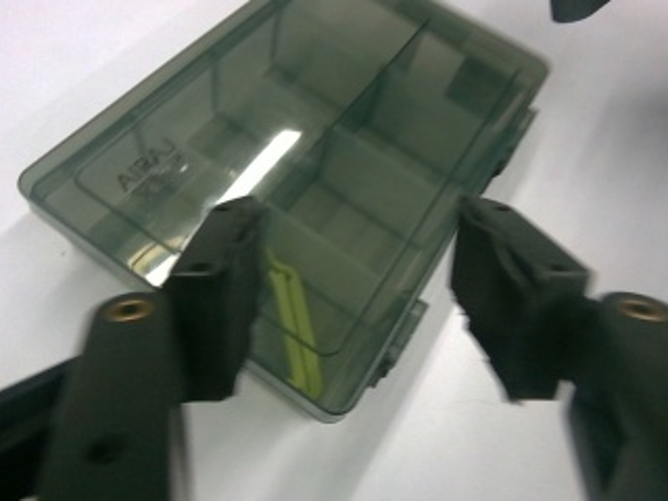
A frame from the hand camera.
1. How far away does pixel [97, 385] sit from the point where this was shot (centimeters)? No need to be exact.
6 cm
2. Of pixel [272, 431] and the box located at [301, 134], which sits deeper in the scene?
the box located at [301, 134]
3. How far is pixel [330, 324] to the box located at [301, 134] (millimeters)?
103 mm
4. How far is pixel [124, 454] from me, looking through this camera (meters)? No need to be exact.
0.05 m
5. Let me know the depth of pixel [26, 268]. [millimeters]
180 mm
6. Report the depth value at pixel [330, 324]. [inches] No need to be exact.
8 in
